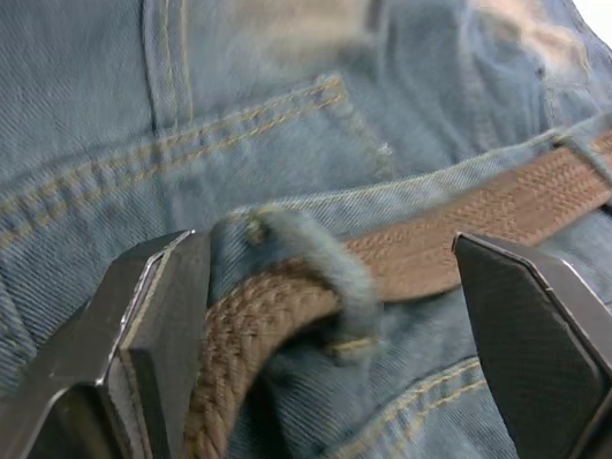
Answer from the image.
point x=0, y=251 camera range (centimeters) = 9.0
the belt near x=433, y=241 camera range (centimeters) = 12.9
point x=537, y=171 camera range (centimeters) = 17.7
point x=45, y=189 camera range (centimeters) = 9.9
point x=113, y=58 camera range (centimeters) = 12.3
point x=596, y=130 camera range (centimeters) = 24.0
